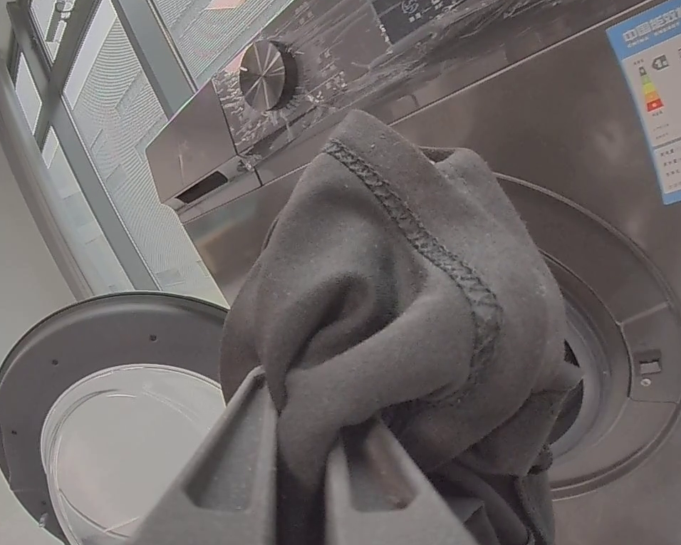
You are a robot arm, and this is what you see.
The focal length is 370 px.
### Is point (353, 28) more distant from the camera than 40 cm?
no

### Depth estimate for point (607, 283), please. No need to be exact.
About 24 cm.

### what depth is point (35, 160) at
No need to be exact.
About 250 cm from the camera.

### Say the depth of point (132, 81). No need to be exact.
147 cm.

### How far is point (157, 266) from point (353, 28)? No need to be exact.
roughly 249 cm

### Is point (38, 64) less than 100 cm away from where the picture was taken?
no

